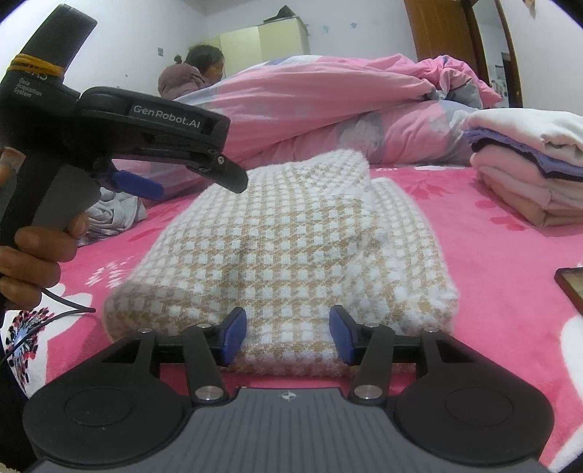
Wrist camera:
From where this photo was taken, how far away is the spot at pixel (x=180, y=145)?
(a) 8.1 in
(b) 5.1 in
b
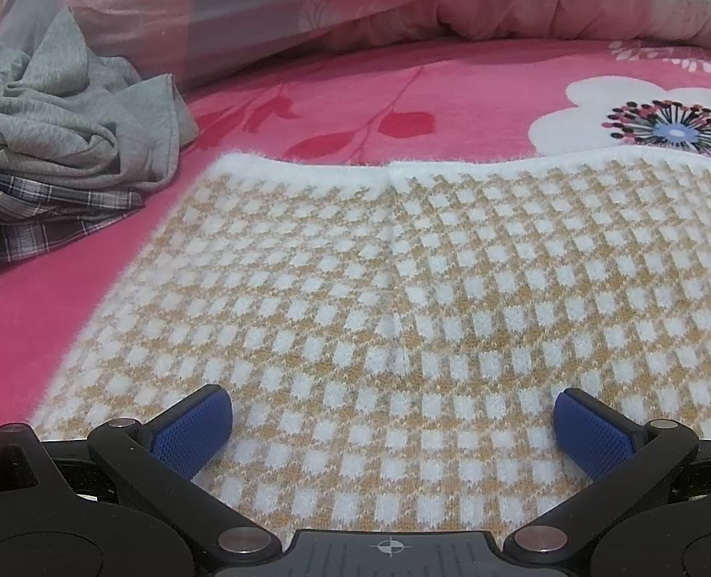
From where this photo was taken, how far away is the spot at pixel (x=73, y=418)?
(a) 5.6 in
(b) 10.6 in
a
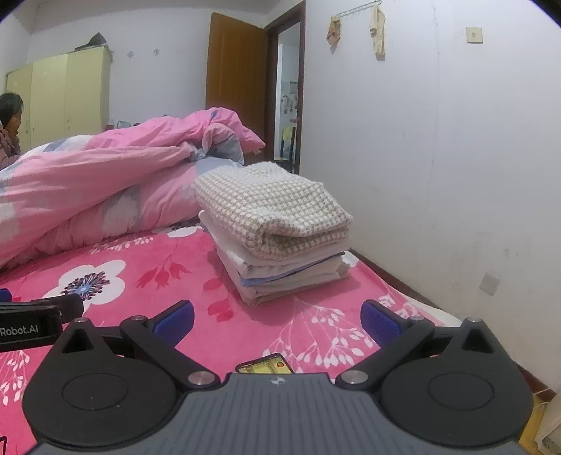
From where this photo was taken, how far away is the spot at pixel (x=70, y=332)?
(a) 1.8 in
(b) 2.7 in
b
